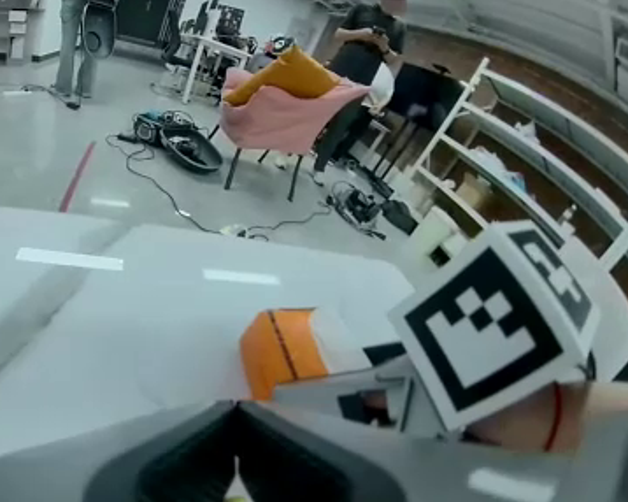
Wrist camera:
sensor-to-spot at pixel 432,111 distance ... 3.2m.
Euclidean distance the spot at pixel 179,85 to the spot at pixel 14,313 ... 4.1m.
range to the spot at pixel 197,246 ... 0.3m.
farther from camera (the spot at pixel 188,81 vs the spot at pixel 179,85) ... The spot at pixel 179,85.
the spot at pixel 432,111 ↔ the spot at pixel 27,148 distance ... 3.9m.
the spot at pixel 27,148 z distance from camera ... 0.8m.
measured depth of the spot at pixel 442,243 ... 2.6m.
